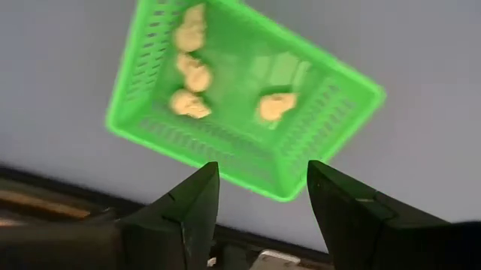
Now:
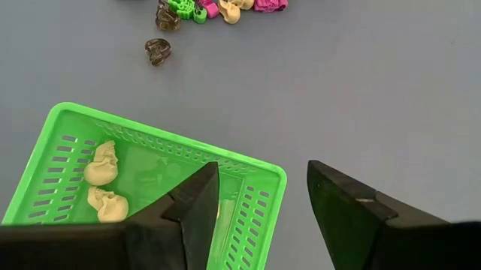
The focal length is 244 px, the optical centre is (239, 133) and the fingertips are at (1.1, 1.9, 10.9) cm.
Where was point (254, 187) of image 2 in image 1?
[339, 88]
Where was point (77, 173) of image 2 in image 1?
[167, 36]
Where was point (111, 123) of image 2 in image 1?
out of view
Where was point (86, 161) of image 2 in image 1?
[174, 23]
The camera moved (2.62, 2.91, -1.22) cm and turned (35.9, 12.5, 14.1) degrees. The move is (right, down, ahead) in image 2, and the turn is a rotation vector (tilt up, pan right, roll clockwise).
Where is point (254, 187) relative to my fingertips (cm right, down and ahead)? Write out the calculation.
Same point in image 1: (339, 88)
Lens distortion: small
Without the rotation = (339, 88) rotated by (-35.9, -12.5, -14.1) degrees = (290, 228)
Disparity in y = 228 - 187 = 41 px
Pixels from centre = 228 - 133 = 95 px
Depth = (focal length * move down - pixels from centre * move ahead) / disparity = (244 * 2.91 - 95 * (-1.22)) / 41 = (710.04 - (-115.9)) / 41 = 825.94 / 41 = 20.1 cm
Right of the camera = (x - centre x) * depth / focal length = (254 - 239) * 20.1 / 244 = 1.2 cm
Down from the camera = (y - centre y) * depth / focal length = (187 - 133) * 20.1 / 244 = 4.4 cm
Offset = (right, down, depth) - fingertips = (1.2, 4.4, 20.1) - (1.1, 1.9, 10.9) = (0.1, 2.5, 9.2) cm
Would the fingertips close on that exact spot? no
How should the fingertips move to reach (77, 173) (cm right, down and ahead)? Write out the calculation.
Same point in image 1: (167, 36)
Lens distortion: small
Without the rotation = (167, 36) rotated by (-35.9, -12.5, -14.1) degrees = (101, 222)
Disparity in y = 222 - 173 = 49 px
Pixels from centre = 222 - 133 = 89 px
Depth = (focal length * move down - pixels from centre * move ahead) / disparity = (244 * 2.91 - 89 * (-1.22)) / 49 = (710.04 - (-108.58)) / 49 = 818.62 / 49 = 16.7 cm
Right of the camera = (x - centre x) * depth / focal length = (77 - 239) * 16.7 / 244 = -11.1 cm
Down from the camera = (y - centre y) * depth / focal length = (173 - 133) * 16.7 / 244 = 2.7 cm
Offset = (right, down, depth) - fingertips = (-11.1, 2.7, 16.7) - (1.1, 1.9, 10.9) = (-12.2, 0.8, 5.8) cm
Would the fingertips close on that exact spot? no
